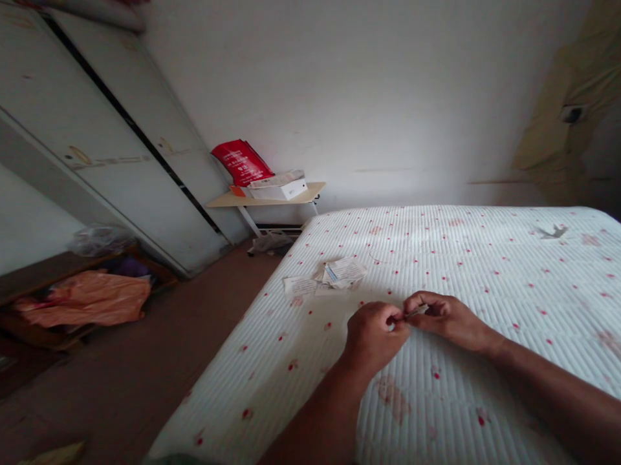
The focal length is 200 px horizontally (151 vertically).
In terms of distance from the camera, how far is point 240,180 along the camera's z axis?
139.8 centimetres

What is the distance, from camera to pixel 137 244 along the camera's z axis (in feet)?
4.73

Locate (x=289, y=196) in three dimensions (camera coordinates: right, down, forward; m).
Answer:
(-0.120, -0.297, 1.275)

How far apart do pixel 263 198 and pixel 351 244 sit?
0.97m

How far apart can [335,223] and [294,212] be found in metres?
1.12

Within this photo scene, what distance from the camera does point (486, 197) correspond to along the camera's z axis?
102.2 cm

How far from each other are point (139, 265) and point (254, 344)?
1.52m

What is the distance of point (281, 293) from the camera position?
0.47 metres

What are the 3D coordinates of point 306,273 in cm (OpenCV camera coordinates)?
(-0.7, 13.4, 50.9)

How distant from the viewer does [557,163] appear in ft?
2.65

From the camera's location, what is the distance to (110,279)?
1.31 meters

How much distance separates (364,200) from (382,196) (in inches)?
5.36

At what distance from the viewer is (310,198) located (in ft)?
4.32

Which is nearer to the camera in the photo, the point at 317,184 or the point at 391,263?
the point at 391,263

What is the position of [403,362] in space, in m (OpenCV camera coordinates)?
(0.135, 0.250, 0.282)

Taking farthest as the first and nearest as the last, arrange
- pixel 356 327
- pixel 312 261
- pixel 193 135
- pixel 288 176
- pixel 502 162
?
1. pixel 193 135
2. pixel 288 176
3. pixel 502 162
4. pixel 312 261
5. pixel 356 327

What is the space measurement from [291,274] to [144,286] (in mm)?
1307

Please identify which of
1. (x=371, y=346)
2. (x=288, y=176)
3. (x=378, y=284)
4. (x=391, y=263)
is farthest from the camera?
(x=288, y=176)

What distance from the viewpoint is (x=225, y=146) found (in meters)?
1.32

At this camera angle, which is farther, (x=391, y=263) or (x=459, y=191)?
(x=459, y=191)

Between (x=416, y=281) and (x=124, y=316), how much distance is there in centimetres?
163.3

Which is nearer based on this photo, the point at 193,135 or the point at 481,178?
the point at 481,178

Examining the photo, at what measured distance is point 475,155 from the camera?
92.4 centimetres
